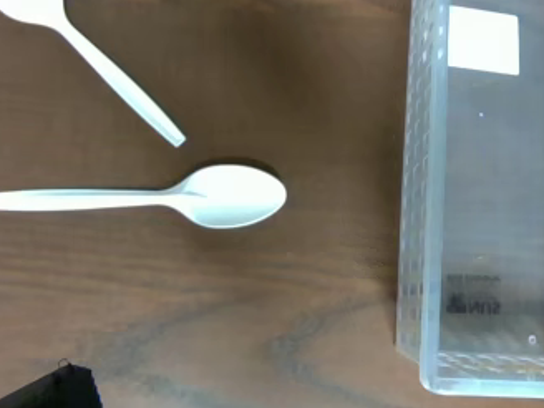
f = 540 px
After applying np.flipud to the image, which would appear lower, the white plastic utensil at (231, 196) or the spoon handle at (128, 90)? The spoon handle
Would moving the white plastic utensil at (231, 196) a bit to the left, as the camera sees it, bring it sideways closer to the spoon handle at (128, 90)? Yes
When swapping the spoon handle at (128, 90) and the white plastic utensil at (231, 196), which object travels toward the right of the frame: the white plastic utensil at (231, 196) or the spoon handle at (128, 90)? The spoon handle
